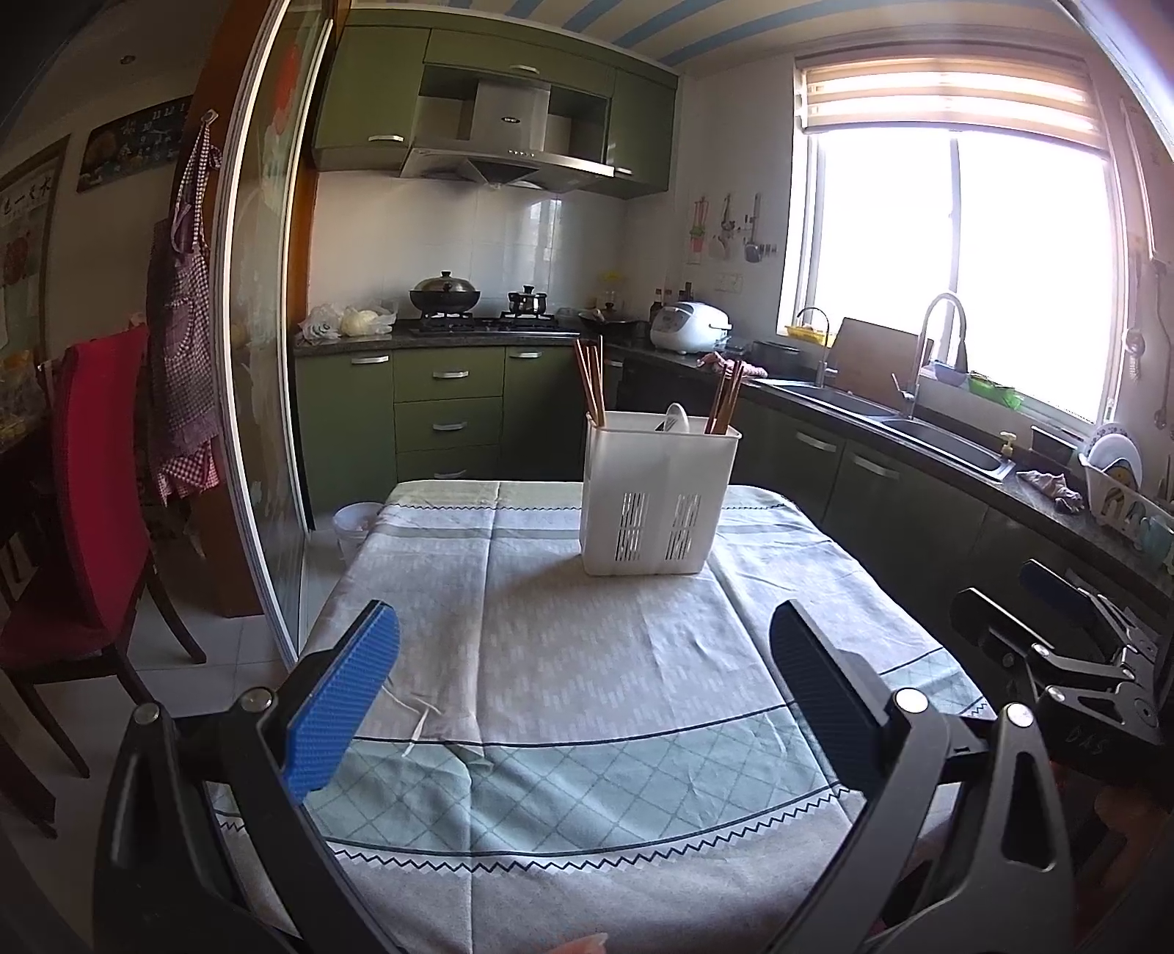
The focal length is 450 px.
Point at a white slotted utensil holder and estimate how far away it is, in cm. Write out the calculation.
Position in the image: (657, 499)
Opposite edges: (583, 491), (722, 502)
Apparent size = √((722 - 583)² + (502 - 491)²) = 139 px
True size ≈ 13.9 cm
Distance from the camera = focal length × true size / apparent size = 450 × 13.9 / 139 = 45.0 cm
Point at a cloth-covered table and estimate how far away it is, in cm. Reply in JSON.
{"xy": [571, 696], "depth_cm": 31.0}
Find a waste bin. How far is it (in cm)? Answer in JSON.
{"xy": [356, 525], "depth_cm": 155.8}
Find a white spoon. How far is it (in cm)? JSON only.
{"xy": [676, 417], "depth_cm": 45.7}
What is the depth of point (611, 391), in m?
1.872
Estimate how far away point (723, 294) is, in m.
1.928
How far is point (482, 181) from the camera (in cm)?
182.3
